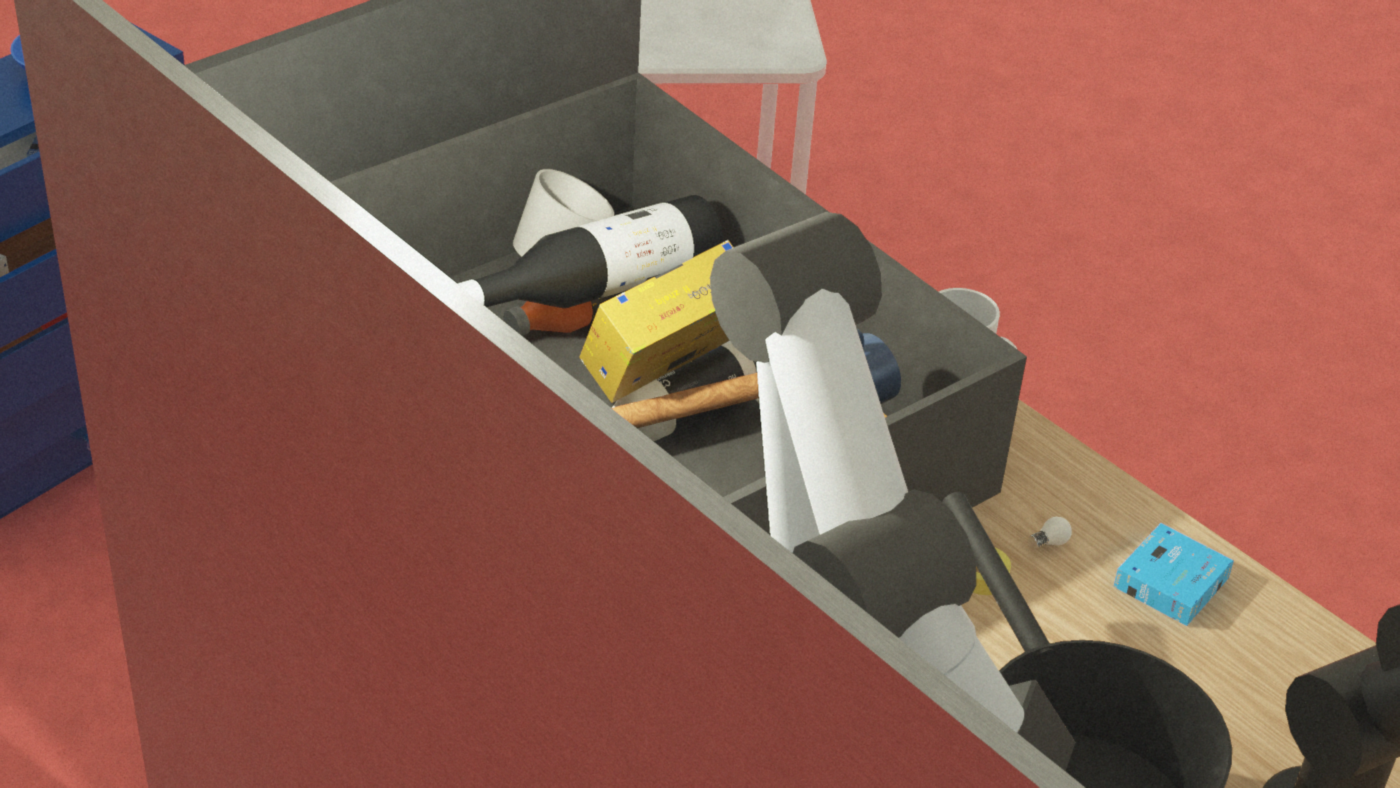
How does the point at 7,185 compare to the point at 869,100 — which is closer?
the point at 7,185

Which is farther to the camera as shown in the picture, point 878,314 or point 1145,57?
point 1145,57

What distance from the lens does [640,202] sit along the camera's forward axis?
239.4 cm

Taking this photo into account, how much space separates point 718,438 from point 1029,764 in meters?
0.93

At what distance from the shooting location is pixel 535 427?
147.6 cm

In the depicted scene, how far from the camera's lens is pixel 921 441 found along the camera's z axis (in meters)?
1.93

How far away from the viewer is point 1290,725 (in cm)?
167.3

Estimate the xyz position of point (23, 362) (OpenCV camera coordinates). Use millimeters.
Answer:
(-946, -44, 2969)

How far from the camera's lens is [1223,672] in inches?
74.89

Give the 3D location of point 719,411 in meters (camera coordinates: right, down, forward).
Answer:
(0.020, 0.018, 2.140)

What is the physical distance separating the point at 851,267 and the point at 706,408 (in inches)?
21.77

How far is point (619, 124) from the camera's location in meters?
2.33

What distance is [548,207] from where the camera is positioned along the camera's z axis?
217.4 centimetres

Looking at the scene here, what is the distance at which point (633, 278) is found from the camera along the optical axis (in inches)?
84.36

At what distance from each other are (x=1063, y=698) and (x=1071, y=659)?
47 millimetres

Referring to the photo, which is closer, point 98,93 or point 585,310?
point 98,93

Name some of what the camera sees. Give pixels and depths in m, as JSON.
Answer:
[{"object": "bulb", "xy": [1051, 533], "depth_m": 2.001}, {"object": "box", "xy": [654, 327], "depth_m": 1.980}]

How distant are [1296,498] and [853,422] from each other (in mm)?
2143
